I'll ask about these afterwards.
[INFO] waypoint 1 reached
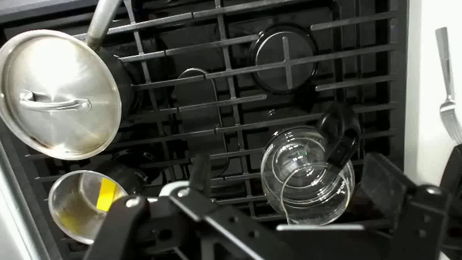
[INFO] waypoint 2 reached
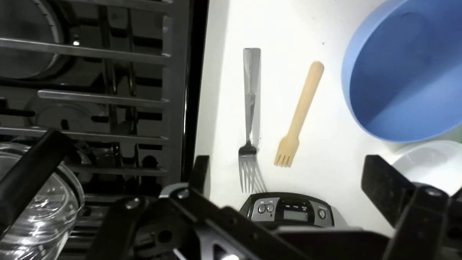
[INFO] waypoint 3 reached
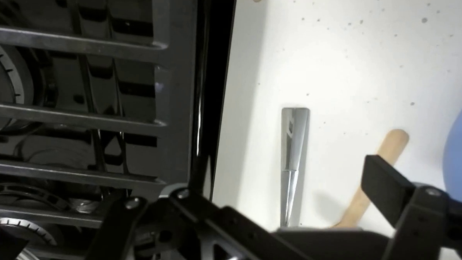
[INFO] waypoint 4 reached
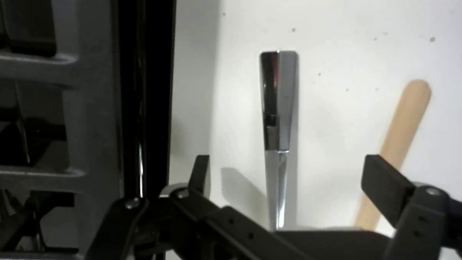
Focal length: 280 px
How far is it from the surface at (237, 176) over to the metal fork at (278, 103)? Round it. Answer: ~5 centimetres
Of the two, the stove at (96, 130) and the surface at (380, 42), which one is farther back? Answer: That's the surface at (380, 42).
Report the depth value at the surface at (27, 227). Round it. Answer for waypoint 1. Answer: 62 centimetres from the camera.
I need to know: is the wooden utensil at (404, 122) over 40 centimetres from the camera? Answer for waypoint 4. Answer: no
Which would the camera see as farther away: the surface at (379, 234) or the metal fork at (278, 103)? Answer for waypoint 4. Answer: The metal fork at (278, 103) is farther.
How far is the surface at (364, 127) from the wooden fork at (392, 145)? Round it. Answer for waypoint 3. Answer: The distance is about 3 centimetres.
